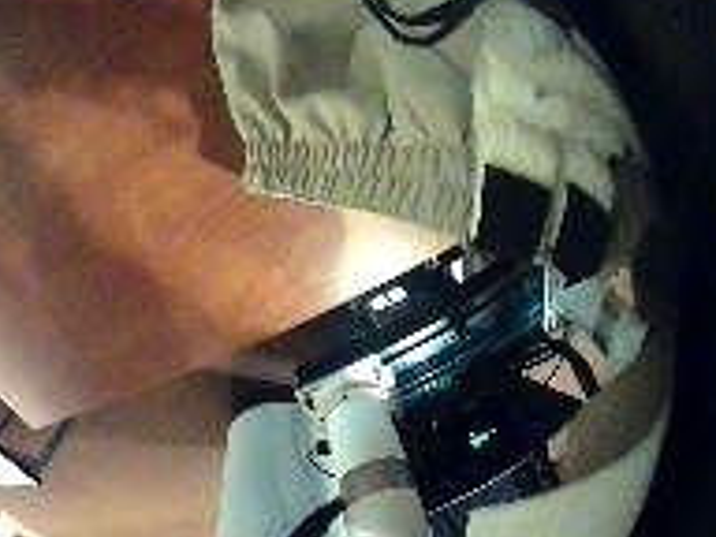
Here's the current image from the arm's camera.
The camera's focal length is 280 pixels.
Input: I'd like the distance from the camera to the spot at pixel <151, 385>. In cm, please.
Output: around 25.6cm
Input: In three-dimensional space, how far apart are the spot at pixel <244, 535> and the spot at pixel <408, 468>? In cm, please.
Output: around 72.4cm
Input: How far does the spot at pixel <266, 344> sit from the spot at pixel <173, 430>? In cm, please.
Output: around 78.1cm
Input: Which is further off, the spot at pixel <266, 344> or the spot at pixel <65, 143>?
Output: the spot at pixel <266, 344>
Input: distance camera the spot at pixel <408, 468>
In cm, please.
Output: around 31.4cm
